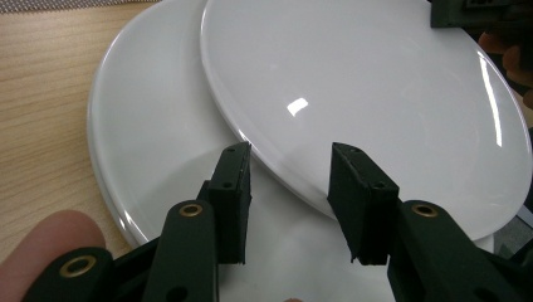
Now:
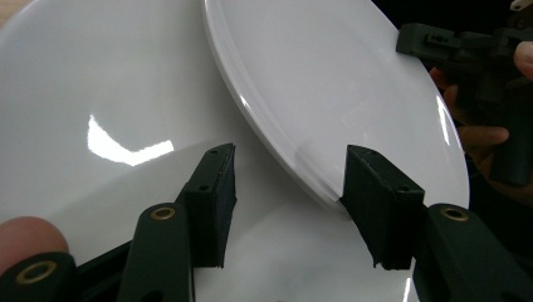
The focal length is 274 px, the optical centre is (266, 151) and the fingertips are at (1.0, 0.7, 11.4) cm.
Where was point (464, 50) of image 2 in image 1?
[516, 6]
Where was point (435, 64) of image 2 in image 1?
[484, 29]
